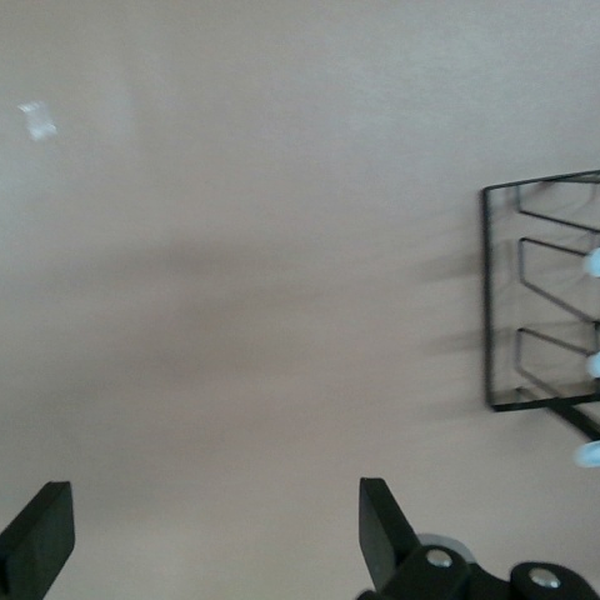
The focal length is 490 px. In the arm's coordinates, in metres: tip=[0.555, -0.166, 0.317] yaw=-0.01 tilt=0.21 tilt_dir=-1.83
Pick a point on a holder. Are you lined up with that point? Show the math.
Holder: at (486, 300)
Spot straight below the gripper: (254, 272)
Offset right in the picture ≈ 0.225 m
Offset up in the picture ≈ -0.028 m
Picture right, in the arm's axes = (cos(yaw), sin(yaw)) = (cos(-0.01), sin(-0.01)) = (1.000, -0.010)
Picture up, in the arm's axes = (-sin(yaw), cos(yaw)) = (0.010, 1.000)
Move = offset right × picture right + offset up × picture up = 0.225 × (1.000, -0.010) + (-0.028) × (0.010, 1.000) = (0.225, -0.030) m
Goal = tip + move = (0.555, -0.166) + (0.225, -0.030) = (0.780, -0.196) m
Length of the move = √(0.225² + (-0.030)²) = 0.227 m
Lined up (within 0.02 m)? 0.227 ≥ 0.02, so no
